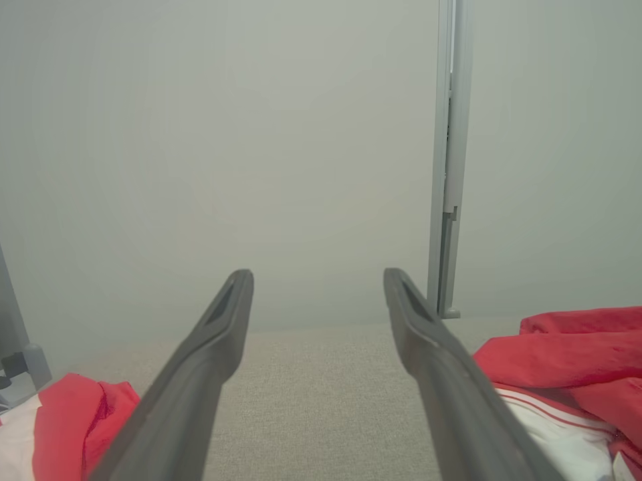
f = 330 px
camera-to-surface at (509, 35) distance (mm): 668
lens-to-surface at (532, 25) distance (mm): 664
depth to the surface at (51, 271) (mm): 700
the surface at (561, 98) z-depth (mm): 701
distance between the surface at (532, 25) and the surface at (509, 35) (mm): 51
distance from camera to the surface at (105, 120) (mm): 644
